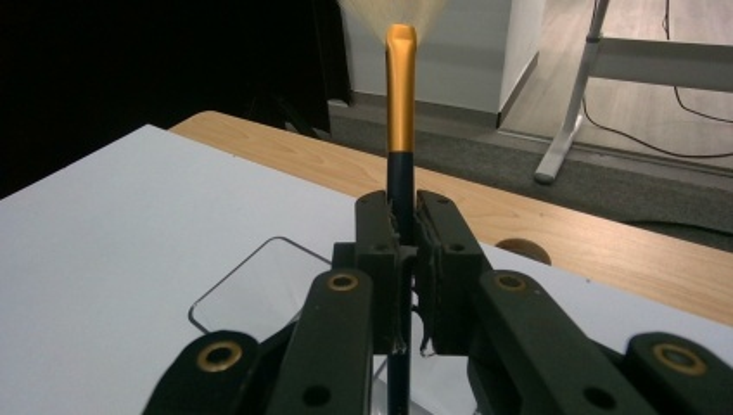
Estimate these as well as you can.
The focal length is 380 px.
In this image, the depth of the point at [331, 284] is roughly 3 in.
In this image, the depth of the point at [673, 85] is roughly 50 in.
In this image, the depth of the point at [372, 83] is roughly 74 in.
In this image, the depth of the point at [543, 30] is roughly 98 in.
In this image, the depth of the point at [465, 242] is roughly 3 in.
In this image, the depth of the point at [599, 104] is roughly 68 in.
